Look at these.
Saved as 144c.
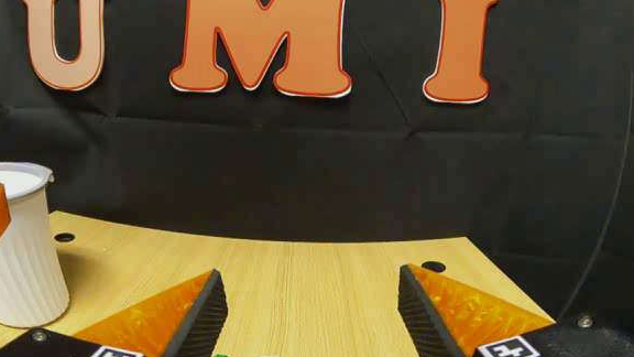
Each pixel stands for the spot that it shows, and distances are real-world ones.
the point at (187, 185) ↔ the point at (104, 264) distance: 26.6 cm
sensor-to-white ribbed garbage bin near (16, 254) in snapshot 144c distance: 32.0 cm
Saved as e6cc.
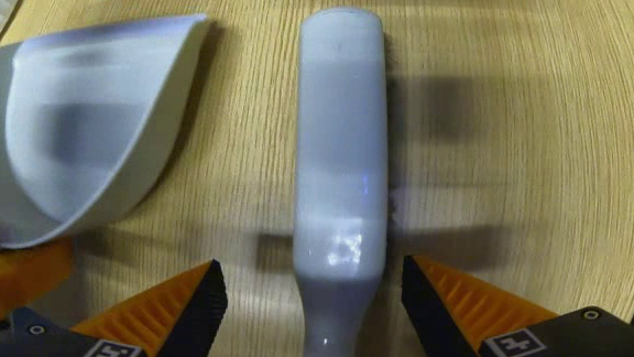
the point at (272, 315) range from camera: 17.4 cm
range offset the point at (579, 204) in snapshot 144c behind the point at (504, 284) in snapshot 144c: 17.6 cm
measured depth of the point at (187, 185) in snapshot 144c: 73.2 cm
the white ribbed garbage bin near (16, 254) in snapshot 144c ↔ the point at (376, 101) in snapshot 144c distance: 68.7 cm
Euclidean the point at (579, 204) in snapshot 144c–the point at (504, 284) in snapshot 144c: 41.2 cm
